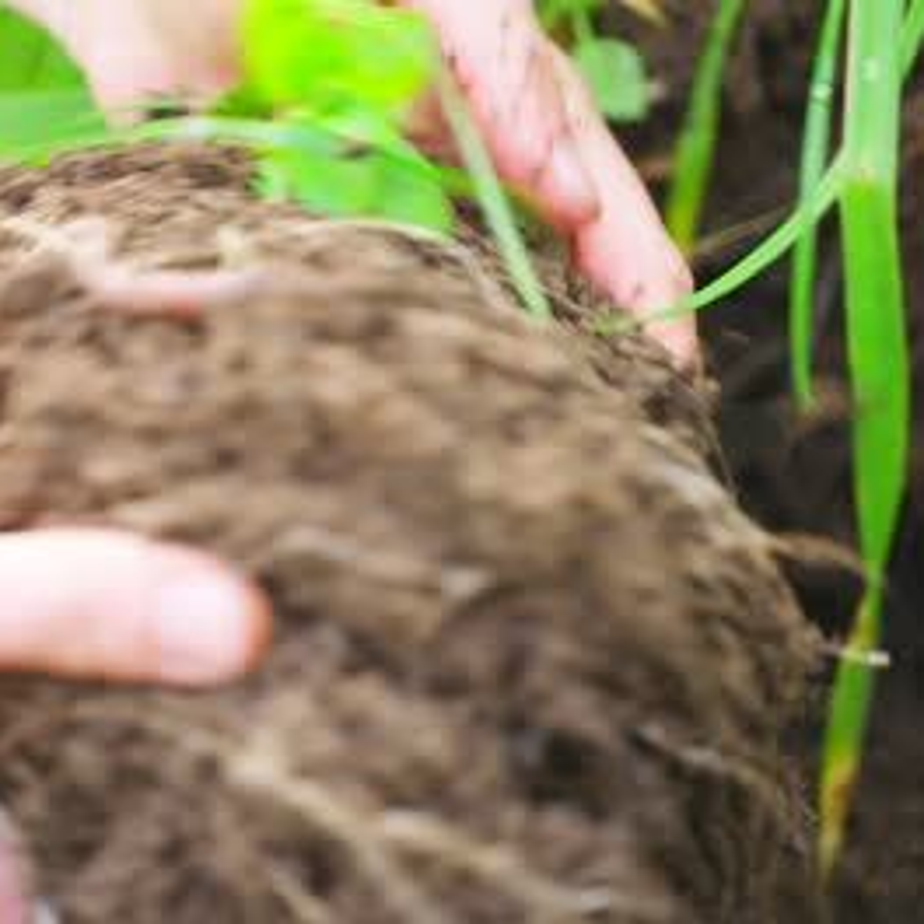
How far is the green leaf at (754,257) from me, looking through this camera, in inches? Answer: 22.8
